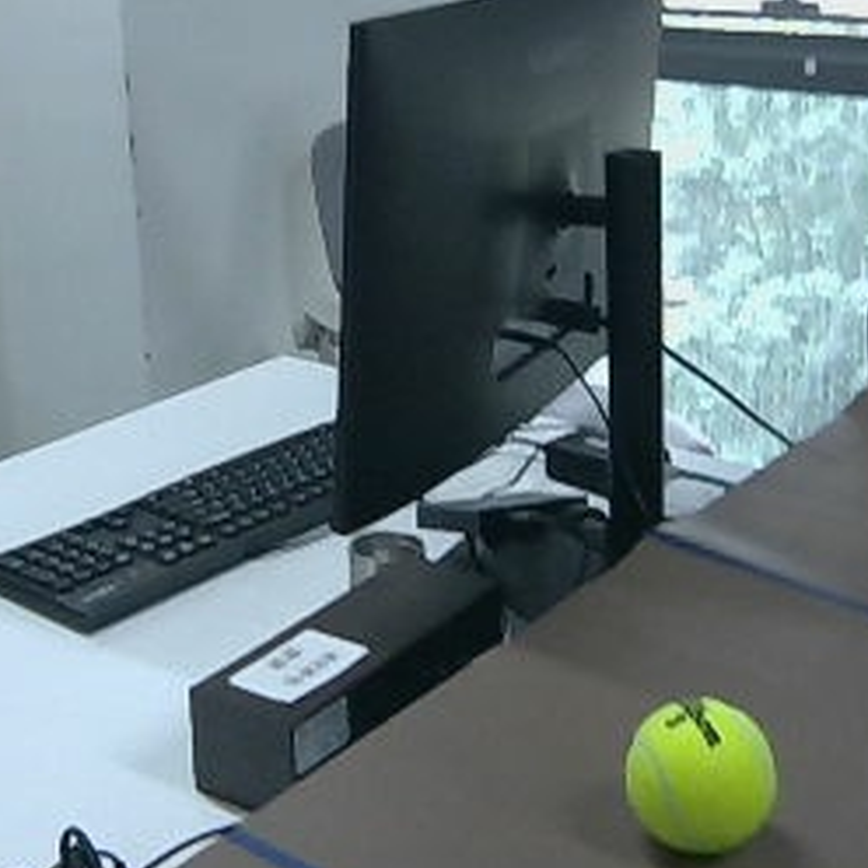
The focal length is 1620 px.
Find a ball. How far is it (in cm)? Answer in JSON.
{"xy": [701, 761], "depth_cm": 72.8}
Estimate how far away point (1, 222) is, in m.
2.494
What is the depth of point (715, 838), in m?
0.735
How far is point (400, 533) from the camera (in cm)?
122.2
